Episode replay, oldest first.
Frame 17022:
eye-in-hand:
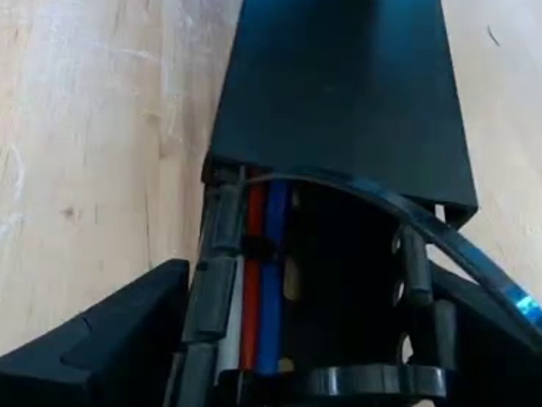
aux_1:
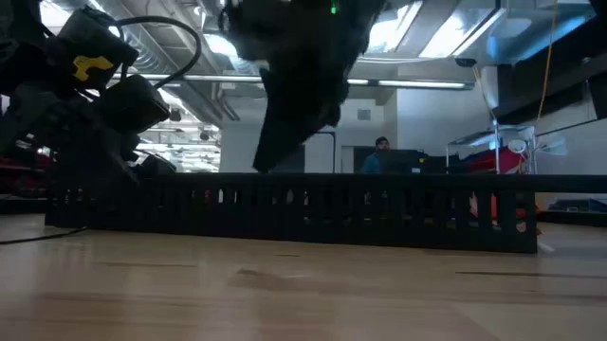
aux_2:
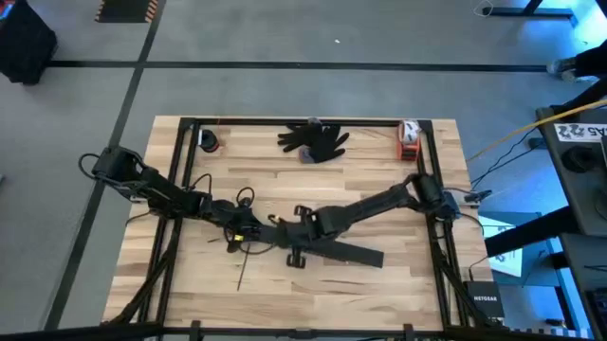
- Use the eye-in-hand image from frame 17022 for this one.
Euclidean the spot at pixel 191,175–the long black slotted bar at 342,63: 54 mm
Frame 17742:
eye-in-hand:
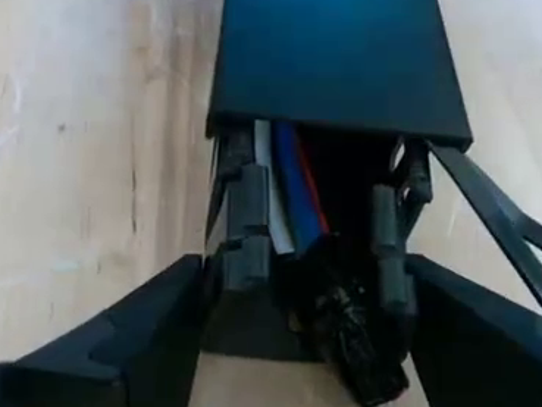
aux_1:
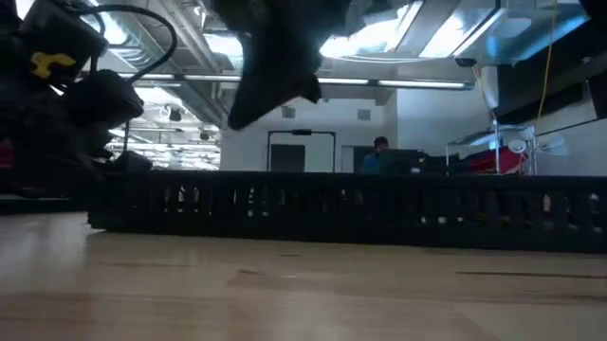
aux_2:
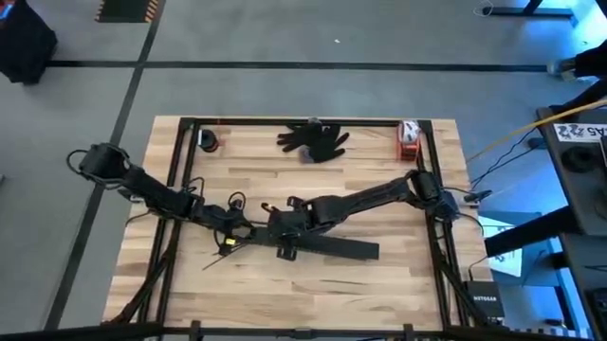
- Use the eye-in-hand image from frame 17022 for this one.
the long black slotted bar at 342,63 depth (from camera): 136 mm
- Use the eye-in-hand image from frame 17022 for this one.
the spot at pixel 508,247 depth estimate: 152 mm
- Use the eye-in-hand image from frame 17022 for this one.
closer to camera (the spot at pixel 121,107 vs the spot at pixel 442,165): the spot at pixel 442,165
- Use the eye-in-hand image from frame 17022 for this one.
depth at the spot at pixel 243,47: 133 mm
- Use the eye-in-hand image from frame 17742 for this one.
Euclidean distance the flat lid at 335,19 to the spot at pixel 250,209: 55 mm
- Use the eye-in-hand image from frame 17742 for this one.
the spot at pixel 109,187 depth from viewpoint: 129 mm
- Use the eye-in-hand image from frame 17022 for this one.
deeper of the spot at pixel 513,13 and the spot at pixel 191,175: the spot at pixel 513,13
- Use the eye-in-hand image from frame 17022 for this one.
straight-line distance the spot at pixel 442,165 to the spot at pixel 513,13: 169 mm
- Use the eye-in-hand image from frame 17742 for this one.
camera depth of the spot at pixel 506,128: 177 mm
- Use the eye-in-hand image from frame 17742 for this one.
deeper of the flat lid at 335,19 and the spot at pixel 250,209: the flat lid at 335,19
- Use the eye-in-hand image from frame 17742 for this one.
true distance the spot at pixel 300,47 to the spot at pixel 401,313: 61 mm
